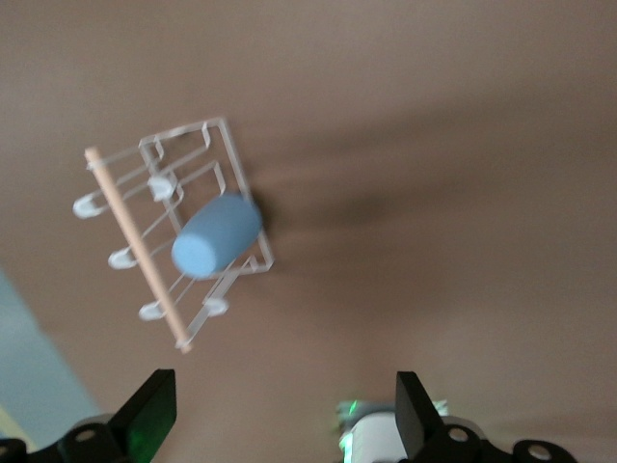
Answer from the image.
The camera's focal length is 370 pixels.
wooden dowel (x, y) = <135, 247>
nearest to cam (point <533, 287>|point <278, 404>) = Point <533, 287>
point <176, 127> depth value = 500 mm
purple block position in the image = Purple block not found
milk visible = False
